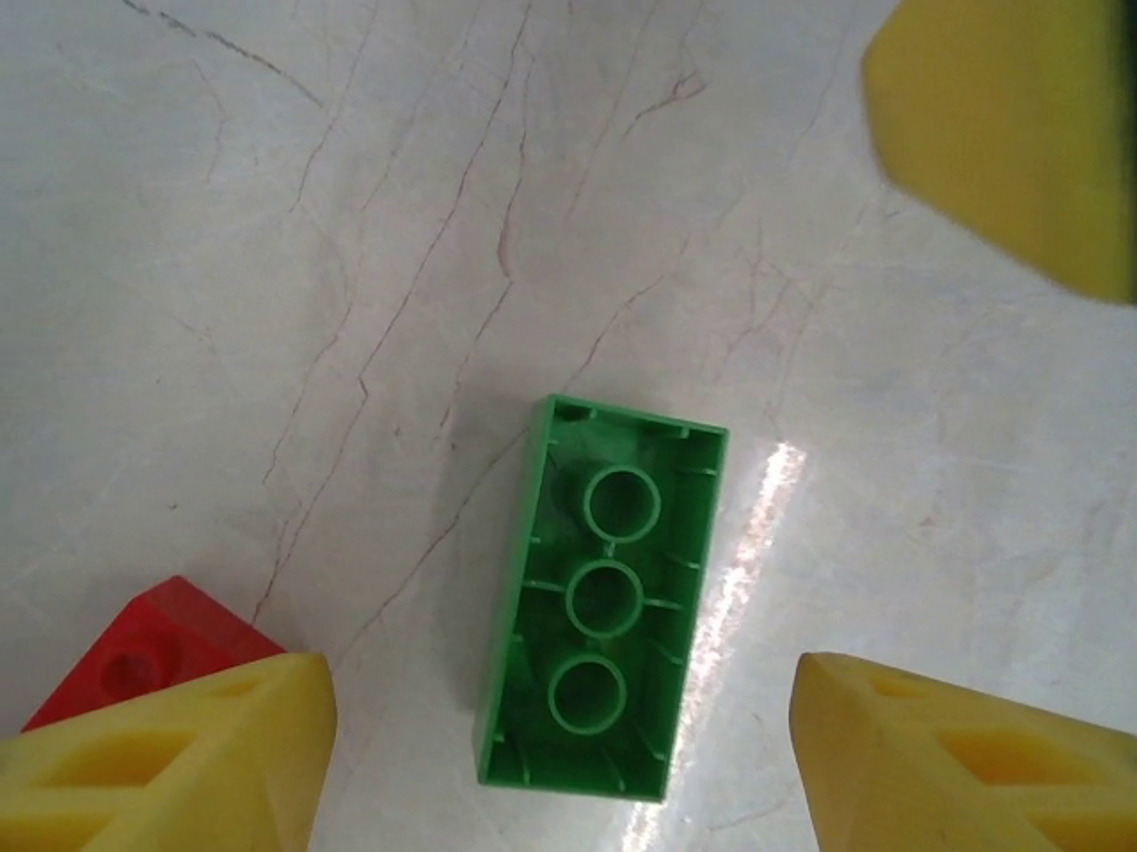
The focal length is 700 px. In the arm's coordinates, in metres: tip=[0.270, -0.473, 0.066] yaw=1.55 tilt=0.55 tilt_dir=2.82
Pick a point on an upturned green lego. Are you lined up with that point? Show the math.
Upturned green lego: pixel (604, 593)
Spot straight below the gripper: (535, 645)
Error right in the image ≈ 0.013 m
Error up in the image ≈ 0.008 m
Image right, in the arm's axes = (cos(yaw), sin(yaw)) = (cos(1.55), sin(1.55)) = (0.021, 1.000)
Image up, in the arm's axes = (-sin(yaw), cos(yaw)) = (-1.000, 0.021)
Move = error right × image right + error up × image up = 0.013 × (0.021, 1.000) + 0.008 × (-1.000, 0.021) = (-0.008, 0.013) m
Goal = tip + move = (0.270, -0.473) + (-0.008, 0.013) = (0.262, -0.460) m
Distance to move = √((-0.008)² + 0.013²) = 0.015 m
Lined up (within 0.02 m)? 0.015 < 0.02, so yes
